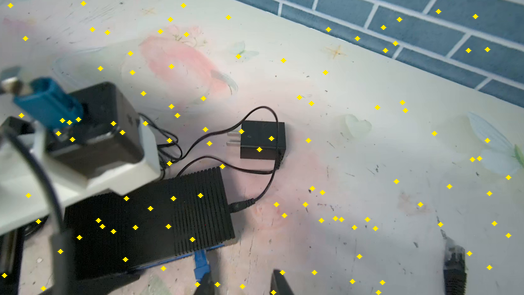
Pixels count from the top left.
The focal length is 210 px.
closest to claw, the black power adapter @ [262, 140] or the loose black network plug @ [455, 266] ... the black power adapter
